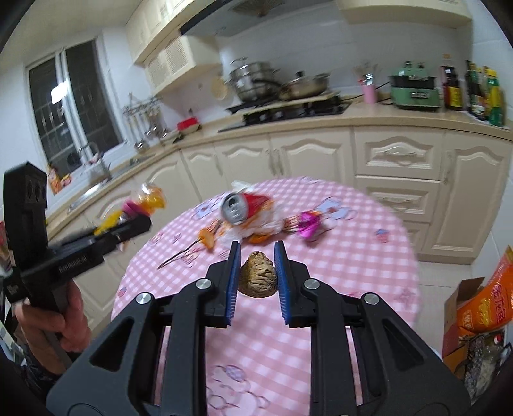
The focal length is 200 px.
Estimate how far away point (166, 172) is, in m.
1.343
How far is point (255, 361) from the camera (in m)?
0.166
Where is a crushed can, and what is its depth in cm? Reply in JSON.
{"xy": [239, 207], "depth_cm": 32.8}
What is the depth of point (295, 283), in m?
0.084
